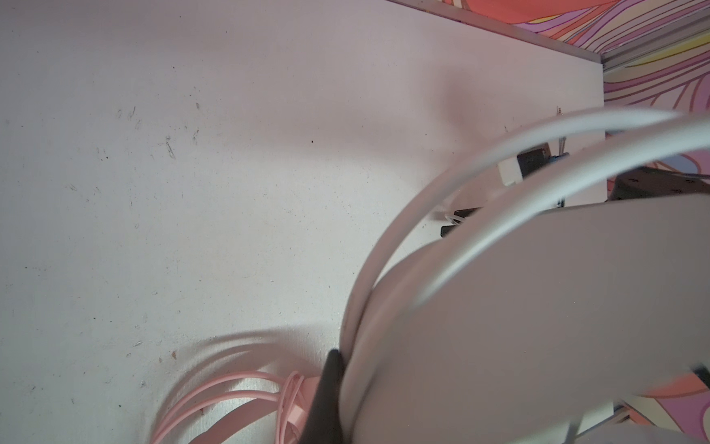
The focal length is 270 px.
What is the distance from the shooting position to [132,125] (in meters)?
0.261

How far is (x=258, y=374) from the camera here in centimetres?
29.2

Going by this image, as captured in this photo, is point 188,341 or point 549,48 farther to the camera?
point 549,48

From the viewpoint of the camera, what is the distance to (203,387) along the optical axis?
276 mm

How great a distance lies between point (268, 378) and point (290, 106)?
29.0cm

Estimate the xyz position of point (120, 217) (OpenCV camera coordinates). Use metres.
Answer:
(-0.230, -0.005, 0.259)

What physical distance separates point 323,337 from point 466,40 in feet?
1.551

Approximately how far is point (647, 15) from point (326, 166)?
2.166 feet

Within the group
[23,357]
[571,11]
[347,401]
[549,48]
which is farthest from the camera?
[549,48]

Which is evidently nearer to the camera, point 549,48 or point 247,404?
point 247,404

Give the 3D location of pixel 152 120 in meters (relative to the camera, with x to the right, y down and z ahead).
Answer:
(-0.207, -0.097, 0.267)

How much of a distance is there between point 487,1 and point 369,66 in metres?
0.260

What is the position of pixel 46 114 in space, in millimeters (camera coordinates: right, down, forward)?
(-281, -91, 235)

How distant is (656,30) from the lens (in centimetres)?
54.3

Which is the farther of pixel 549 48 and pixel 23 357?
pixel 549 48

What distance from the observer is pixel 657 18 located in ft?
1.673

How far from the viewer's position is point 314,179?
0.337m

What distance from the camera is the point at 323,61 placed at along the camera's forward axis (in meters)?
0.339

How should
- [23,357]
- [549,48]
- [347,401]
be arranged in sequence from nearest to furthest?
1. [347,401]
2. [23,357]
3. [549,48]

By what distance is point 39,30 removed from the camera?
0.231 m

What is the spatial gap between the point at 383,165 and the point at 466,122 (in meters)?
0.169

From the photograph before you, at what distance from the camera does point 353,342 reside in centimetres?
8.9

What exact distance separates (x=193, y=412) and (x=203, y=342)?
0.225ft
